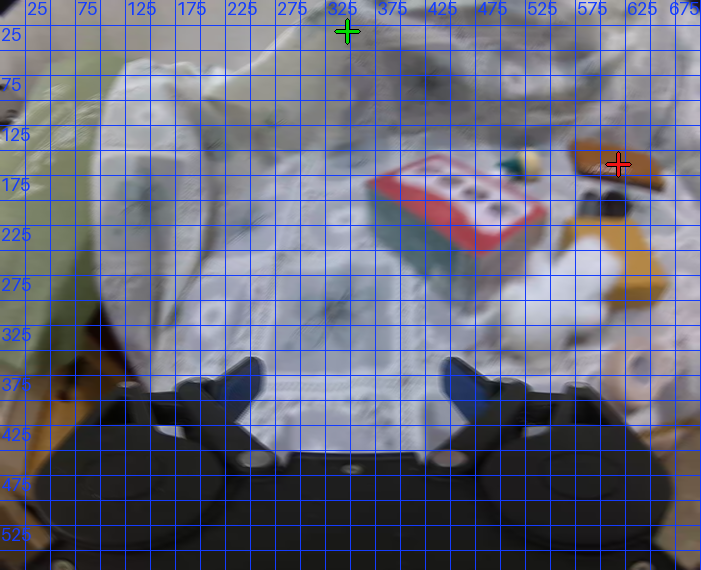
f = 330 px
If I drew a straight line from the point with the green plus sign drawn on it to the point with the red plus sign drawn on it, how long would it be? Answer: 39.3 centimeters
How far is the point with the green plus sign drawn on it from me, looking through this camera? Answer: 31.0 centimeters
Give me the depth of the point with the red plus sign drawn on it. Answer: 31.0 centimeters
